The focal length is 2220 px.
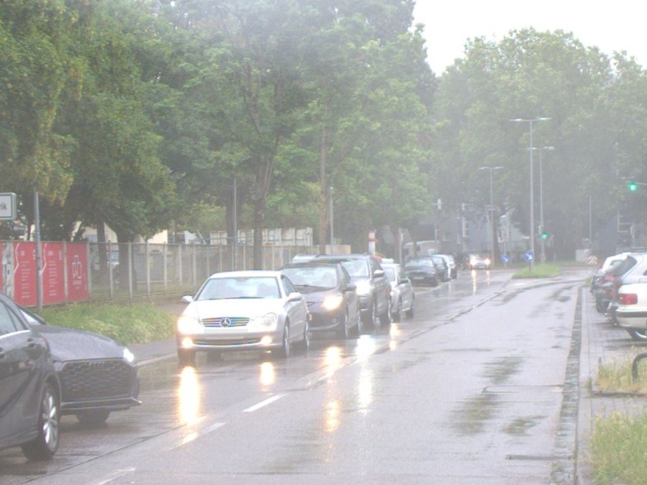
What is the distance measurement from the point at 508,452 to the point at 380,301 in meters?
29.7

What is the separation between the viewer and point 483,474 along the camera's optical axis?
16.5 metres

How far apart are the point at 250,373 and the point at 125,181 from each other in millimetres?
20163

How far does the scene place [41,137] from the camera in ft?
123

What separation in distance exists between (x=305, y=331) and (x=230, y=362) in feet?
4.30

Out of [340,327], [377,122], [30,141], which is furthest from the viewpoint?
[377,122]

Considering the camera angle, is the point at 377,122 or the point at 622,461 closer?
the point at 622,461

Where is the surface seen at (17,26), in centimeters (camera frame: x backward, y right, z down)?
(-3448, -477, -334)

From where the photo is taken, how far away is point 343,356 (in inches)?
1354

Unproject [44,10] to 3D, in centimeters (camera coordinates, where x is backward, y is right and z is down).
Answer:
(-3691, -464, -384)

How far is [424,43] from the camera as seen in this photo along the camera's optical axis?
231ft

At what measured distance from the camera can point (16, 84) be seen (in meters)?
35.0

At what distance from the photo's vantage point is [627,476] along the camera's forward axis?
14.9m

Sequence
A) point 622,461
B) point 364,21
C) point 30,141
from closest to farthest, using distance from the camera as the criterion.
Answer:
1. point 622,461
2. point 30,141
3. point 364,21

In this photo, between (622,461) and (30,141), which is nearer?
(622,461)

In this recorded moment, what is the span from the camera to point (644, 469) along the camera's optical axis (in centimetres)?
1464

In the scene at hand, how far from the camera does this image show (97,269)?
179ft

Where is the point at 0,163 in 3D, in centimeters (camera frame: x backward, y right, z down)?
(-3637, -530, -130)

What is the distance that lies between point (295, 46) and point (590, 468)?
38.9 metres

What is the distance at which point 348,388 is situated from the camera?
27.1 meters

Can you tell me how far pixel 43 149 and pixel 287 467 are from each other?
21.3 meters

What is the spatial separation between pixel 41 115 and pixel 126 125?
17.1 m

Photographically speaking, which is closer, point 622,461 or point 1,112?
point 622,461
